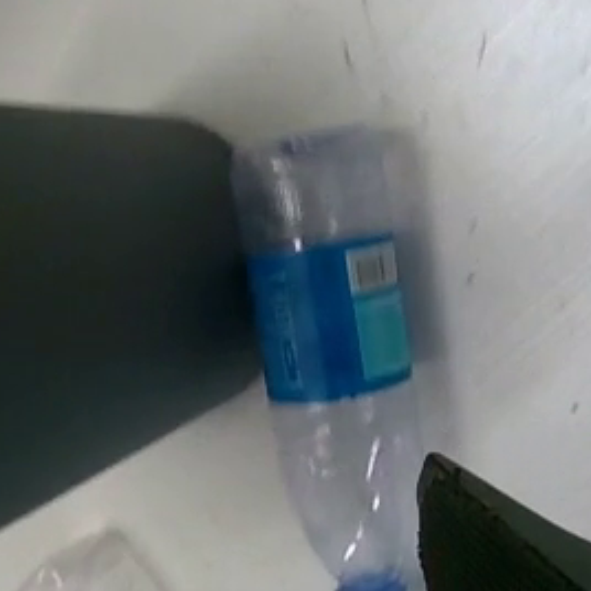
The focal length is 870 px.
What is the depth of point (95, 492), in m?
0.548
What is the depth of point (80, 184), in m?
0.327
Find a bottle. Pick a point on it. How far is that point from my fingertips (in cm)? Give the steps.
Where the fingertips would meet: at (175, 471), depth: about 14.9 cm
Bottle: at (312, 190), depth: about 34.4 cm
Forward = object depth - fingertip depth = 34.4 - 14.9 = 19.5 cm
Right of the fingertips: about 4.6 cm
Down from the fingertips: about -9.0 cm
Straight-line distance = sqrt(forward^2 + right^2 + down^2) = sqrt(19.5^2 + 4.6^2 + (-9.0)^2) = 22.0 cm
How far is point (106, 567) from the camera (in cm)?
53.1
